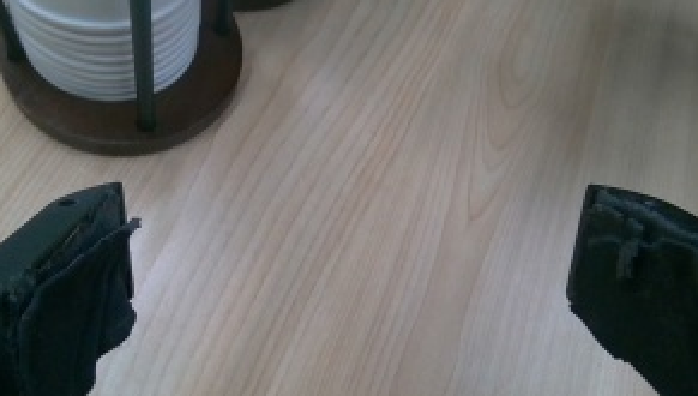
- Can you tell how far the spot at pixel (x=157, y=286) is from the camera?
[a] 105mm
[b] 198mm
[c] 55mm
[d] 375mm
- [b]
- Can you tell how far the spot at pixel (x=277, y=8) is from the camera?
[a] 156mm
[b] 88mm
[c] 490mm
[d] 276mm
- [d]
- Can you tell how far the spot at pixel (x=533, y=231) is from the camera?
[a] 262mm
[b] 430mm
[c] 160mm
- [a]
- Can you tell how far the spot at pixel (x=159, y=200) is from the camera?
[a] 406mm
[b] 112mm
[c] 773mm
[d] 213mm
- [d]
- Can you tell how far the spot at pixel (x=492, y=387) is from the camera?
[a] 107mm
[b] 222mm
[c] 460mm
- [b]
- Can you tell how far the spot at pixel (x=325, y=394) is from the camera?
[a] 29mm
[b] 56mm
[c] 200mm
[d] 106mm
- [c]
